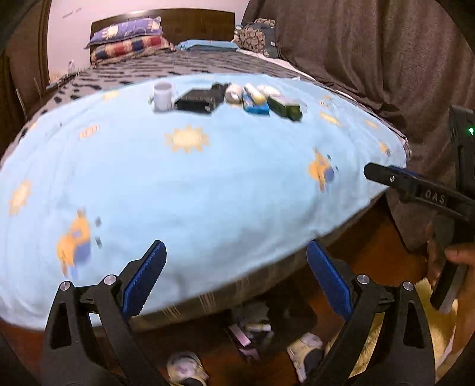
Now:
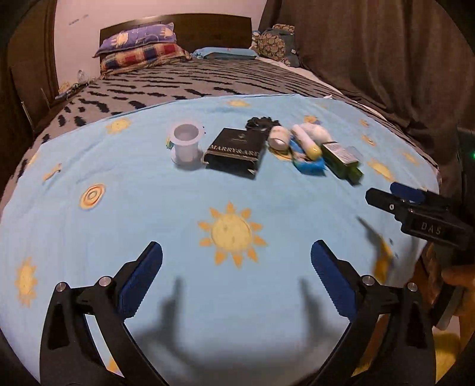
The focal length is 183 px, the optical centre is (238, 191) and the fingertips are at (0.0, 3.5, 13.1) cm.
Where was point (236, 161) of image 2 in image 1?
[197, 104]
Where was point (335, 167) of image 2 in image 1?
[277, 109]
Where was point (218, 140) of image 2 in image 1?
[186, 94]
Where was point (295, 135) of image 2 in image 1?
[246, 90]
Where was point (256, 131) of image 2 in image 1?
[218, 90]
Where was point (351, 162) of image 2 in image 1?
[292, 105]
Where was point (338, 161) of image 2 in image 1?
[279, 104]
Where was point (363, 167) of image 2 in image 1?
[307, 113]
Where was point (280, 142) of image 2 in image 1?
[235, 95]
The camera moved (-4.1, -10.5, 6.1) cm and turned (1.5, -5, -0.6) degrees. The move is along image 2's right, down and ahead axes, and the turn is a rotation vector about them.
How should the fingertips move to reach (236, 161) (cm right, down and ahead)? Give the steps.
Same point in image 1: (197, 104)
Lens distortion: too large to triangulate
Depth by eye ≈ 22.7 cm
Right of the camera = (x - centre x) · depth / focal length = (236 - 238) · 22.7 / 183 = -0.2 cm
Down from the camera = (y - centre y) · depth / focal length = (161 - 191) · 22.7 / 183 = -3.7 cm
Offset = (right, down, depth) - fingertips = (-0.2, -3.7, 22.7) - (0.0, 3.5, 13.1) = (-0.2, -7.2, 9.6) cm
Between the fingers? no
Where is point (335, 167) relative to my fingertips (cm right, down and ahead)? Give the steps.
Same point in image 1: (277, 109)
Lens distortion: too large to triangulate
Depth by eye ≈ 24.2 cm
Right of the camera ≈ 14.4 cm
Down from the camera ≈ -3.5 cm
Offset = (right, down, depth) - fingertips = (14.4, -3.5, 24.2) - (0.0, 3.5, 13.1) = (14.4, -7.0, 11.1) cm
Between the fingers? no
